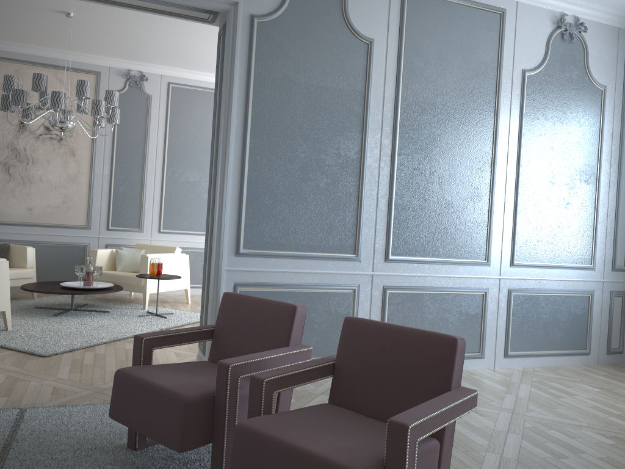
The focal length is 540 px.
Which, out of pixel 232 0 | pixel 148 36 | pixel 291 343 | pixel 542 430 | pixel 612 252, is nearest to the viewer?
pixel 291 343

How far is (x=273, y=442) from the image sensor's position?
149 cm

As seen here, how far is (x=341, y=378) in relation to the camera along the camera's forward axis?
1920mm

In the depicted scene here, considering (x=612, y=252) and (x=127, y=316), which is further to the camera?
(x=127, y=316)

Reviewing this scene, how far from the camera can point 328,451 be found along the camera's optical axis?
4.64 feet

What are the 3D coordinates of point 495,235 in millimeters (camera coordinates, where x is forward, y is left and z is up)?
(3887, -1317, -74)

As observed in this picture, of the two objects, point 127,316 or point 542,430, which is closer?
point 542,430

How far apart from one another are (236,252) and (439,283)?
144cm

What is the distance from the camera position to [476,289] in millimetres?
3832

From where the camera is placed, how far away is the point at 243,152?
3.22 m

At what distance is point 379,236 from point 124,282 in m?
3.09

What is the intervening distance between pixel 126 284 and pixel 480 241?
3.55 m

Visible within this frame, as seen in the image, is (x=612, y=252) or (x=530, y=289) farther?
(x=612, y=252)

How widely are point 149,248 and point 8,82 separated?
225 centimetres

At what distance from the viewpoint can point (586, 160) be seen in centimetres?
418

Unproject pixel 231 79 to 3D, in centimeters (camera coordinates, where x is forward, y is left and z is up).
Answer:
(320, 48, 86)

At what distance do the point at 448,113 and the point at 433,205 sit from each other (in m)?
0.64

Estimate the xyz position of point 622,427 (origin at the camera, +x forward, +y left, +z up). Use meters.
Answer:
(2.82, -1.61, -1.06)

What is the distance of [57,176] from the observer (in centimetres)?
618

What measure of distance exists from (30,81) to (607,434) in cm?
630

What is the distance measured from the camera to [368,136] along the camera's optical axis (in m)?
3.51

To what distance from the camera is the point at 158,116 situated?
21.5 ft

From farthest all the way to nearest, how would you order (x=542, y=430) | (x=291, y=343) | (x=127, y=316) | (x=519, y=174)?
1. (x=127, y=316)
2. (x=519, y=174)
3. (x=542, y=430)
4. (x=291, y=343)
